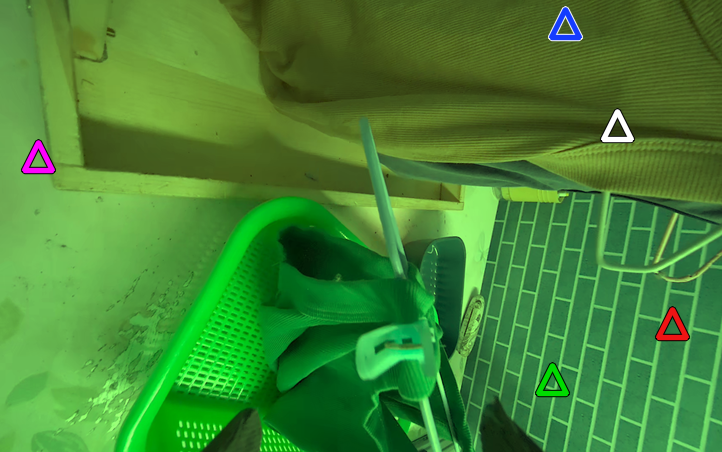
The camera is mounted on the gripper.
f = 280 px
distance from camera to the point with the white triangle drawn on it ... 153 millimetres.
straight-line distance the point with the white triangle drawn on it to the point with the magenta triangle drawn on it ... 385 millimetres.
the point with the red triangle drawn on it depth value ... 594 millimetres.
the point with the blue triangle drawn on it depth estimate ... 161 millimetres.
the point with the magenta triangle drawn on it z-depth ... 225 millimetres.
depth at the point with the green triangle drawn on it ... 710 millimetres.
